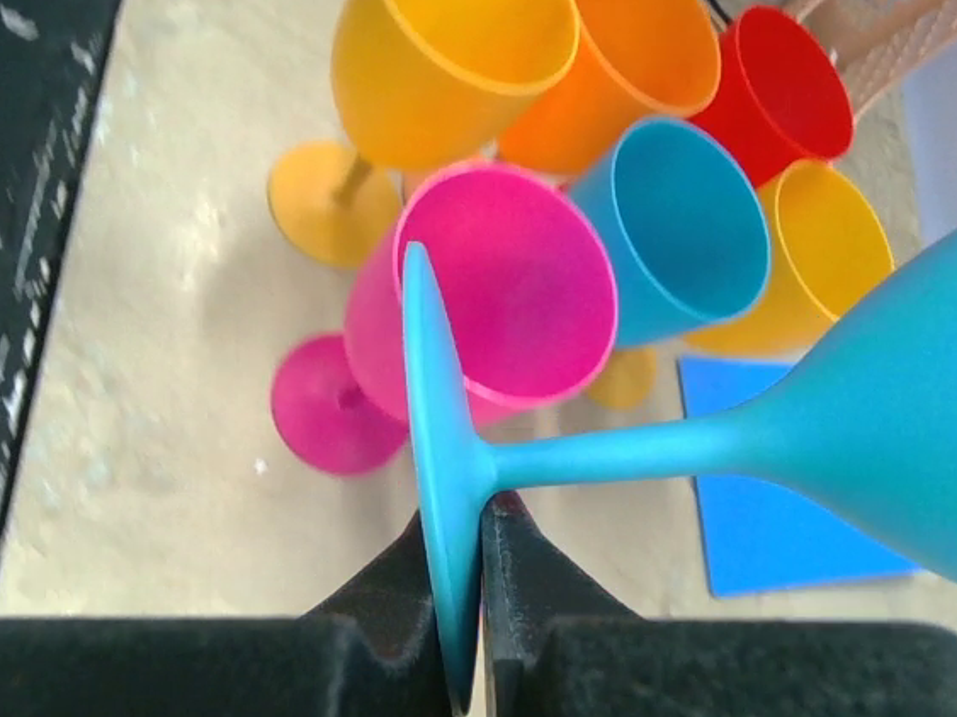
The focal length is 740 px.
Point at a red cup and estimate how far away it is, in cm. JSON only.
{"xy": [787, 68], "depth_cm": 37.9}
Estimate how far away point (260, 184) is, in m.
0.382
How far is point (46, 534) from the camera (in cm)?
29.9
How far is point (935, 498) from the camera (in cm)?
10.5
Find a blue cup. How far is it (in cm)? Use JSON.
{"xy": [668, 203], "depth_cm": 32.7}
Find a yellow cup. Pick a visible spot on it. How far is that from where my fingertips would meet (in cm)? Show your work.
Where the fingertips would meet: pixel (471, 486), depth: about 15.0 cm
Yellow cup: pixel (833, 262), depth: about 37.1 cm
Forward = object depth - fingertip depth = 37.1 - 15.0 = 22.1 cm
Right of the fingertips: about 18.1 cm
Down from the fingertips: about -9.1 cm
Straight-line distance = sqrt(forward^2 + right^2 + down^2) = sqrt(22.1^2 + 18.1^2 + (-9.1)^2) = 30.0 cm
